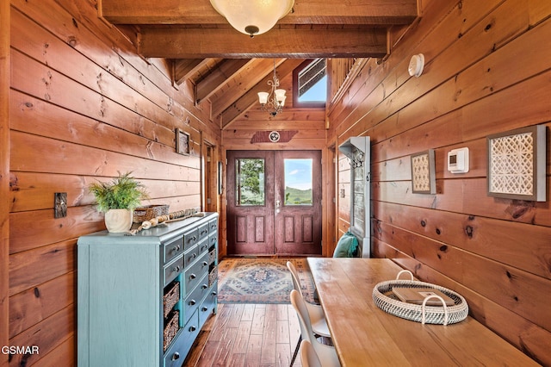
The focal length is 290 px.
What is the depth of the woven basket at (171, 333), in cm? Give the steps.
Opposite edges: (177, 310), (164, 352)
True span ~ 27.6 cm
Span in the image = sqrt((177 - 164)**2 + (352 - 310)**2) = 44 px
Distance = focal length * true span / span in the image = 290 * 27.6 / 44 = 181.9 cm
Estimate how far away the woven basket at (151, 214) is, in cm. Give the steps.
Opposite edges: (133, 217), (169, 205)
True span ~ 26.0 cm
Span in the image = sqrt((169 - 133)**2 + (217 - 205)**2) = 38 px
Distance = focal length * true span / span in the image = 290 * 26.0 / 38 = 198.4 cm
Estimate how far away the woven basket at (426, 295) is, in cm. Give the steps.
Opposite edges: (378, 283), (462, 320)
True span ~ 35.9 cm
Span in the image = sqrt((462 - 378)**2 + (320 - 283)**2) = 92 px
Distance = focal length * true span / span in the image = 290 * 35.9 / 92 = 113.2 cm
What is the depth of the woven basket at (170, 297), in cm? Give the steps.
Opposite edges: (177, 281), (164, 318)
True span ~ 24.8 cm
Span in the image = sqrt((177 - 164)**2 + (318 - 281)**2) = 39 px
Distance = focal length * true span / span in the image = 290 * 24.8 / 39 = 184.4 cm
